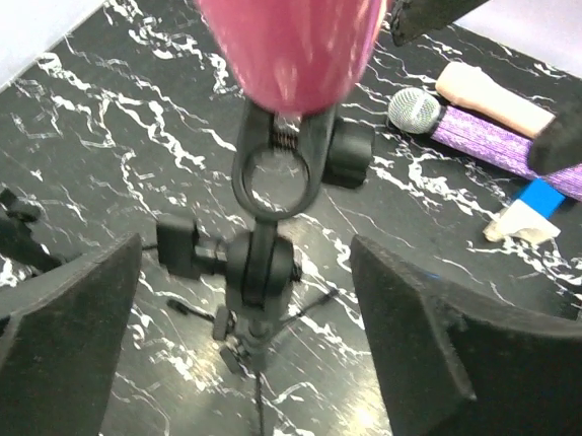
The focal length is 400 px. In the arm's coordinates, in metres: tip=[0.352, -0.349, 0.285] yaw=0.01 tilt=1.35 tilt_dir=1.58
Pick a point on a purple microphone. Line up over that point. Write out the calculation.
Purple microphone: pixel (416, 112)
Spot straight below the gripper: (244, 338)
Error right in the picture: about 0.192 m
Error up in the picture: about 0.236 m
Picture right, in the arm's axes = (cos(yaw), sin(yaw)) = (cos(0.01), sin(0.01)) = (1.000, 0.010)
Picture up, in the arm's axes = (-sin(yaw), cos(yaw)) = (-0.010, 1.000)
Move = error right * picture right + error up * picture up = 0.192 * (1.000, 0.010) + 0.236 * (-0.010, 1.000) = (0.190, 0.238) m
New position = tip + move = (0.352, -0.349) + (0.190, 0.238) = (0.542, -0.111) m
Length of the move = sqrt(0.190^2 + 0.238^2) = 0.305 m
Lined up to begin with (within 0.02 m)? 0.305 >= 0.02, so no
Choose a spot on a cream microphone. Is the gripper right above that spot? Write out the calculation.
Cream microphone: pixel (467, 88)
Spot straight below the gripper: (244, 338)
Error right in the picture: about 0.265 m
Error up in the picture: about 0.276 m
Picture right, in the arm's axes = (cos(yaw), sin(yaw)) = (cos(0.01), sin(0.01)) = (1.000, 0.010)
Picture up, in the arm's axes = (-sin(yaw), cos(yaw)) = (-0.010, 1.000)
Move = error right * picture right + error up * picture up = 0.265 * (1.000, 0.010) + 0.276 * (-0.010, 1.000) = (0.262, 0.279) m
New position = tip + move = (0.352, -0.349) + (0.262, 0.279) = (0.614, -0.070) m
Length of the move = sqrt(0.262^2 + 0.279^2) = 0.383 m
Lined up (within 0.02 m)? 0.383 >= 0.02, so no
